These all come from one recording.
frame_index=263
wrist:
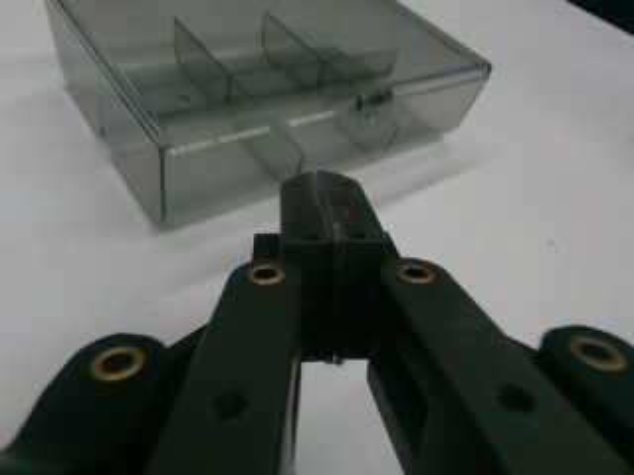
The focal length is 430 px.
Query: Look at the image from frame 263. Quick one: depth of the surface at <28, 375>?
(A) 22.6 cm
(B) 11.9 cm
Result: (B)
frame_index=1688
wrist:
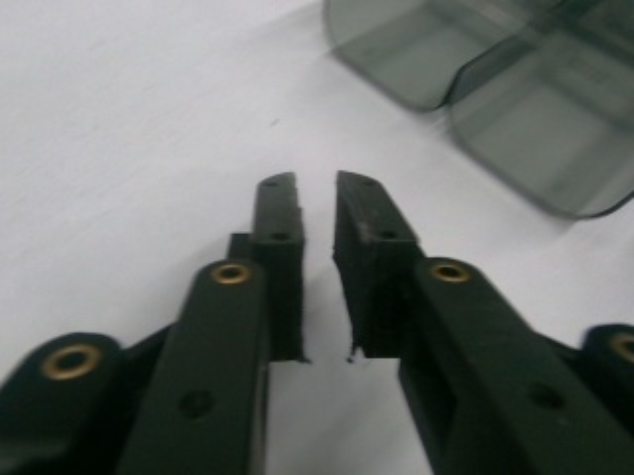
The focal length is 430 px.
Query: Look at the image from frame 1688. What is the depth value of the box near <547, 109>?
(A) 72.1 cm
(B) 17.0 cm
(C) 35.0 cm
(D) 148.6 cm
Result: (B)
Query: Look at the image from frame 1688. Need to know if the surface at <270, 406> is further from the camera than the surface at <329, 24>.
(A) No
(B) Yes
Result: (A)
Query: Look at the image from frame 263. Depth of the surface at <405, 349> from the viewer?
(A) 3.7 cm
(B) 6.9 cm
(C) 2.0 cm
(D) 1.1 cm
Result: (B)
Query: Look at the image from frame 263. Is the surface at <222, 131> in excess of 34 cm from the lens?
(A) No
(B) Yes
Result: (A)
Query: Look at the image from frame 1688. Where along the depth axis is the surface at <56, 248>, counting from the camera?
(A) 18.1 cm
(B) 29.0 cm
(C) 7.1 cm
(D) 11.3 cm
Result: (D)
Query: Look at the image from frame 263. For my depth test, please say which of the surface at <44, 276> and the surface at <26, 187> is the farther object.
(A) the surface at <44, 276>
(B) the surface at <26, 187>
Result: (B)
